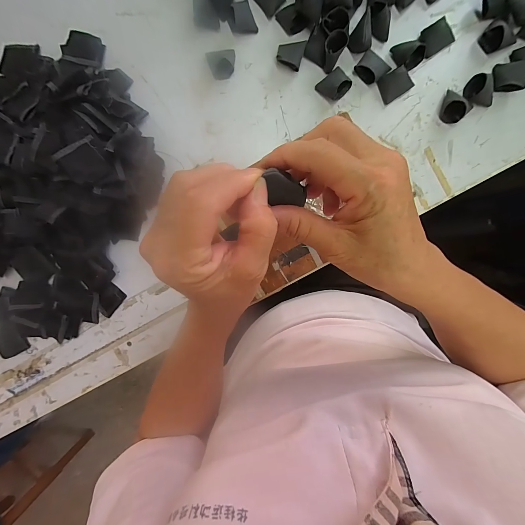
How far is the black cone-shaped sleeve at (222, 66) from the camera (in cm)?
38.0
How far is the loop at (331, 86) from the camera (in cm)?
36.6
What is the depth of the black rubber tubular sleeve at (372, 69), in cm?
36.2
